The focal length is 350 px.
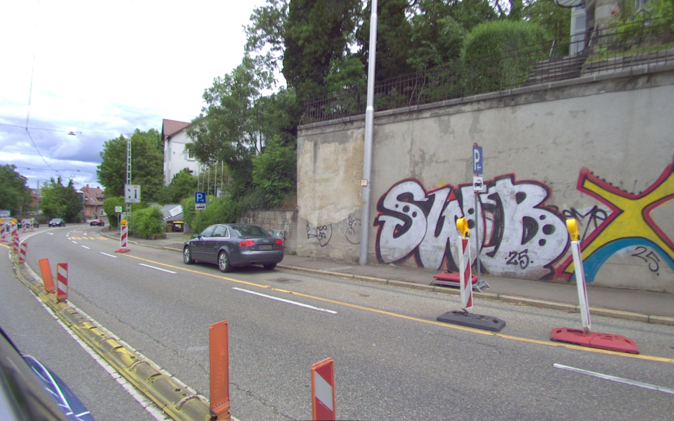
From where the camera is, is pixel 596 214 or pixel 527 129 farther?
pixel 527 129

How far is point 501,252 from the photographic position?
331 inches

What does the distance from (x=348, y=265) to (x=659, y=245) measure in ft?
23.3

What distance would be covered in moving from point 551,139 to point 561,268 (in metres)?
2.75

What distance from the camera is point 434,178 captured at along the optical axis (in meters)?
9.51

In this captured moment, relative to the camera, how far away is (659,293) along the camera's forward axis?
653 cm

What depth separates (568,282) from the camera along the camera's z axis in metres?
7.56

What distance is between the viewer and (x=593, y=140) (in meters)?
7.26

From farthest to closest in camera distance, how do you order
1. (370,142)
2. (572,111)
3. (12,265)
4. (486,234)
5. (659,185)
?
(12,265) > (370,142) > (486,234) > (572,111) > (659,185)

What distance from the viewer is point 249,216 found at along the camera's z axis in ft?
52.4

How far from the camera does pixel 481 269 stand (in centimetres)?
877

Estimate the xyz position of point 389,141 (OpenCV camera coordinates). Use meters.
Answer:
(1.72, -1.96, 10.45)

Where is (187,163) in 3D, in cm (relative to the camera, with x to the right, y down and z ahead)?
(-2391, -741, 5816)

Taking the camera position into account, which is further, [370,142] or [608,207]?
[370,142]

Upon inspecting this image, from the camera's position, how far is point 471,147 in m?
8.86

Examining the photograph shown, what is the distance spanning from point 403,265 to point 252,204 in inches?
312

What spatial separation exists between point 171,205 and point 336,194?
135 ft

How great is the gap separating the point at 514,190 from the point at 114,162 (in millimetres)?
50995

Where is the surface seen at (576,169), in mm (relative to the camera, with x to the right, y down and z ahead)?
(5209, -828, 7441)

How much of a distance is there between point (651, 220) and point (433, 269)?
4.58m

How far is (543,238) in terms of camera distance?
7.85 m

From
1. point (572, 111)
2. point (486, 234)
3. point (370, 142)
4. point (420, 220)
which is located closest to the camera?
point (572, 111)

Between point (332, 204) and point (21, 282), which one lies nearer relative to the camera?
point (21, 282)
